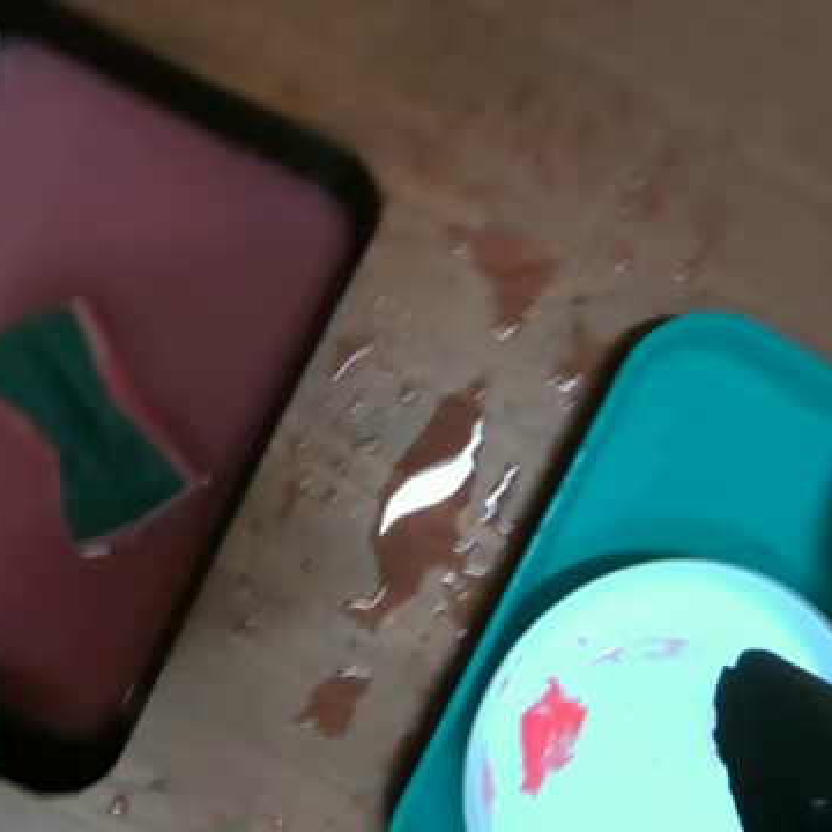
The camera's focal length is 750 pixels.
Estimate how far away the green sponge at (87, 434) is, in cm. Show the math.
Physical size ≈ 8.7 cm
Opposite edges: (21, 324), (139, 520)
Size in pixels = √((139 − 21)² + (520 − 324)²) = 229 px
Depth = focal length × physical size ÷ size in pixels = 750 × 8.7 ÷ 229 = 28.5 cm
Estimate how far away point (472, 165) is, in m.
0.338
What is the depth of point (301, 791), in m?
0.323
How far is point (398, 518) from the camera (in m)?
0.330
